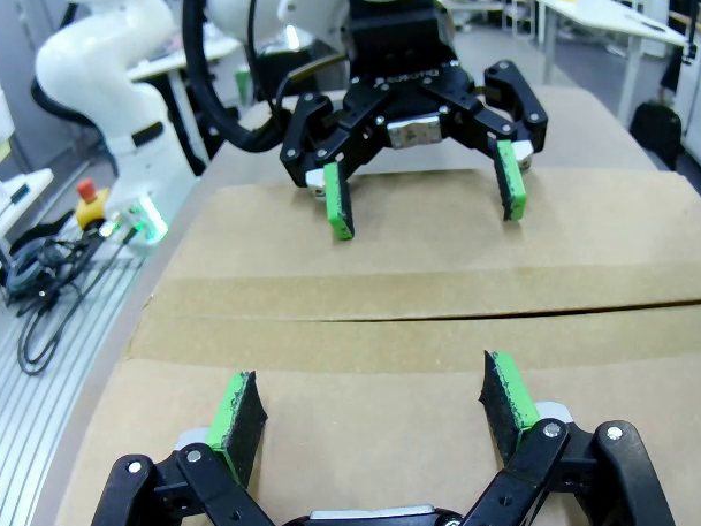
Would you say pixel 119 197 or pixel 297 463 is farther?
pixel 119 197

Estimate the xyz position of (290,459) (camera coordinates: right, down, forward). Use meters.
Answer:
(-0.021, 0.067, 0.133)

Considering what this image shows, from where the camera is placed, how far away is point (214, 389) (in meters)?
0.153

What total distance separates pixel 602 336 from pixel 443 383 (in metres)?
0.072

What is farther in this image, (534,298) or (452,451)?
(534,298)

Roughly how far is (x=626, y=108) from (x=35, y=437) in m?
2.114

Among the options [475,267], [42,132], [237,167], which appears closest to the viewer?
[475,267]

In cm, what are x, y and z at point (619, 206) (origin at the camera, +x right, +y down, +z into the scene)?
(15.8, -3.4, 21.1)

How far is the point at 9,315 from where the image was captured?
0.580 meters

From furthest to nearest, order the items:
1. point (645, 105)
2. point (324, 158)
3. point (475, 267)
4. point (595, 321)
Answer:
point (645, 105) → point (324, 158) → point (475, 267) → point (595, 321)

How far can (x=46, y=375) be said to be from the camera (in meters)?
0.485

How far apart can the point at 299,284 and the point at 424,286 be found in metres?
0.058

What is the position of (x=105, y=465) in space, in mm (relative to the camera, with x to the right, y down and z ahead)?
(-95, 77, 129)

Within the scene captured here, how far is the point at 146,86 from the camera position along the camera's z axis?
0.543 meters

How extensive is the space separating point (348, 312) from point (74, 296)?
60.3cm

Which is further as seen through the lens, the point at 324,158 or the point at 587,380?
the point at 324,158

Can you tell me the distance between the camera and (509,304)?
17.2cm

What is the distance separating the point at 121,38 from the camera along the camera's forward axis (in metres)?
0.469

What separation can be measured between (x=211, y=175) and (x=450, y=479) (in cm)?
48.6

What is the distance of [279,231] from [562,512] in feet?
0.631

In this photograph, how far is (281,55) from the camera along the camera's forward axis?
1.425m

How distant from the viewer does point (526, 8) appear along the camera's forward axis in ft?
11.196

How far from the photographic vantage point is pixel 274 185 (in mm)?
272
